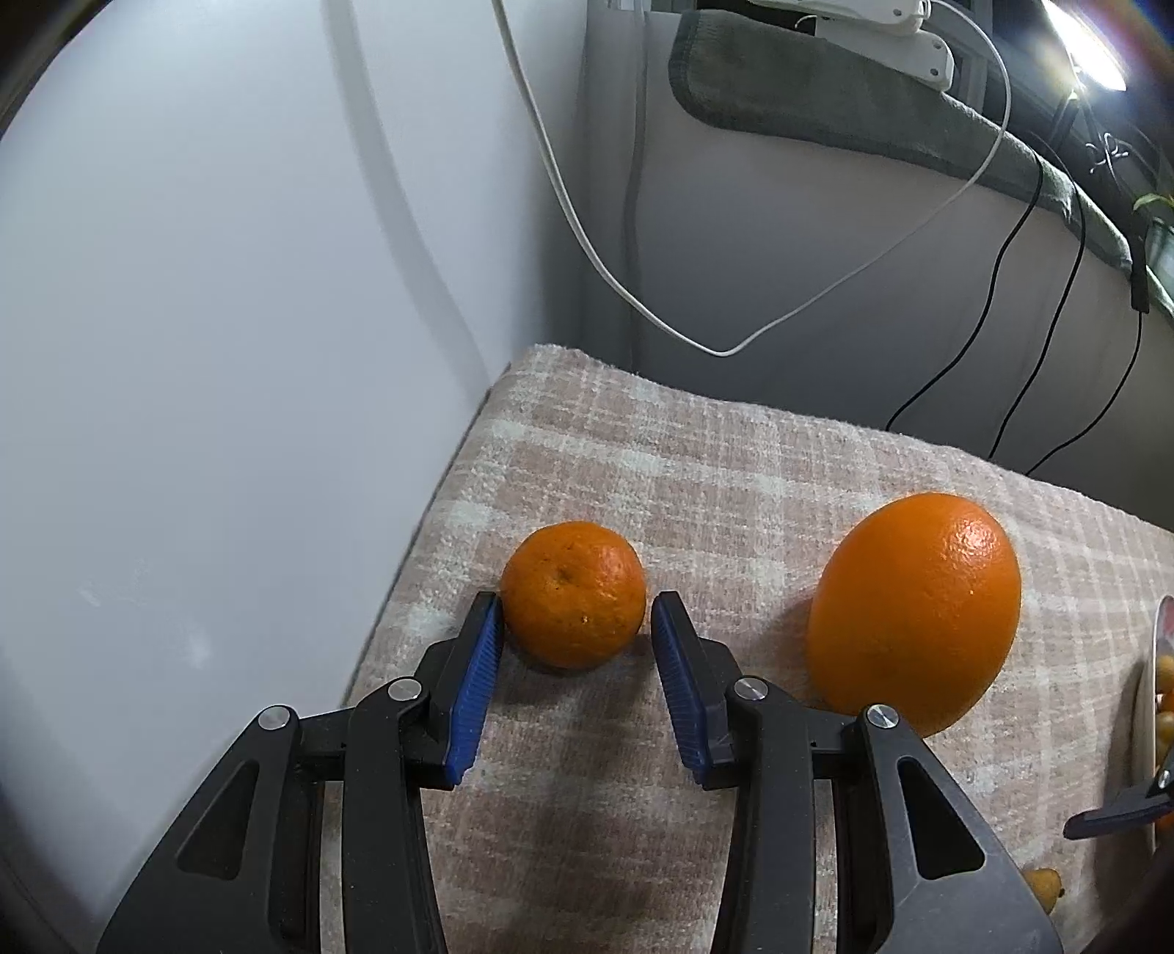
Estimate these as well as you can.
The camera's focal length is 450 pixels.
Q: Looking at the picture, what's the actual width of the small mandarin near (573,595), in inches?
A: Best guess: 1.5 inches.
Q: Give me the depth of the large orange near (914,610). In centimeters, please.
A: It's 7.7 centimeters away.
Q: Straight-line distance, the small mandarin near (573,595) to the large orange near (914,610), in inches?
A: Straight line: 3.2 inches.
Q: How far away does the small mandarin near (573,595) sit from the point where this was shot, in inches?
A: 4.1 inches from the camera.
